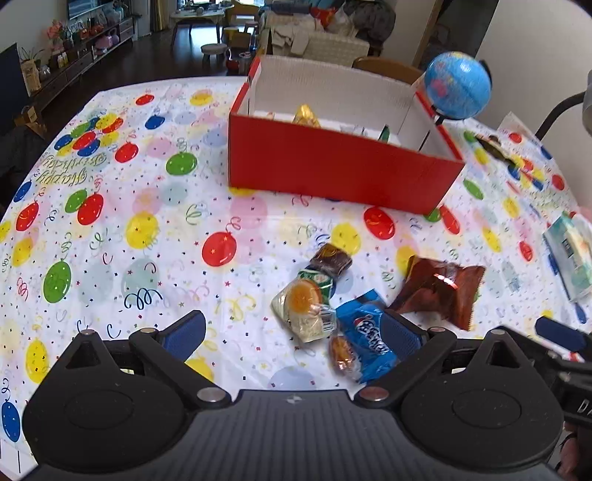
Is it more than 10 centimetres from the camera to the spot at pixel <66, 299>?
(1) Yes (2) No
(1) Yes
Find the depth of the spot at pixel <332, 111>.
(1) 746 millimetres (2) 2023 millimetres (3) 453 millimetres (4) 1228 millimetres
(3) 453 millimetres
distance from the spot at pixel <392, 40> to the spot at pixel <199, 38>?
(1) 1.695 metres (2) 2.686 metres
(2) 2.686 metres
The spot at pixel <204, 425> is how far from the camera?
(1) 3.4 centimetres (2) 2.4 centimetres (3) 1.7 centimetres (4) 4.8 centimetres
(4) 4.8 centimetres
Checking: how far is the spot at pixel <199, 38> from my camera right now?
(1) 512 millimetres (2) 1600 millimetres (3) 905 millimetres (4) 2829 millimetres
(4) 2829 millimetres
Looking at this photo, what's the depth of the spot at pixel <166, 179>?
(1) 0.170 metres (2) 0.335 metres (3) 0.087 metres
(2) 0.335 metres
